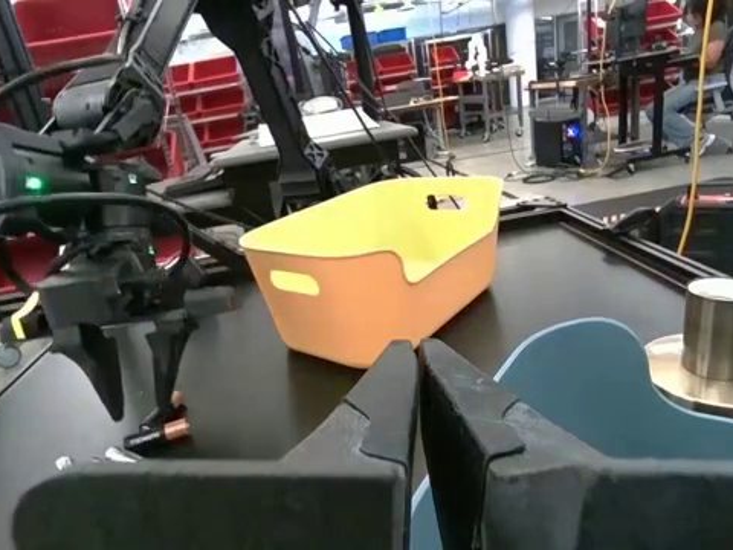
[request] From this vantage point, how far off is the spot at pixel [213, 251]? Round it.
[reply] 76 cm.
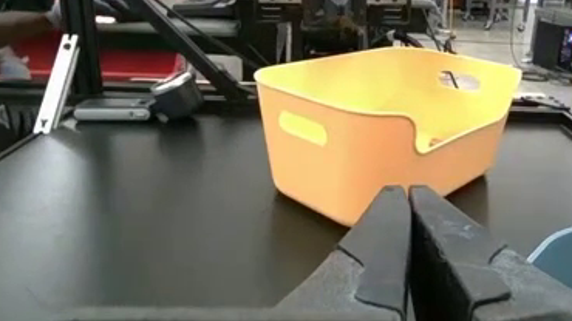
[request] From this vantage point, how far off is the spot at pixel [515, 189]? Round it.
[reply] 54 cm.
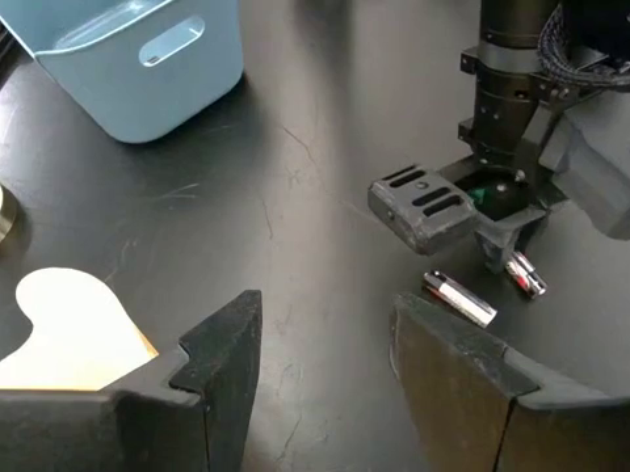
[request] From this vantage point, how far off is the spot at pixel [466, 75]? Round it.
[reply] 44 cm.
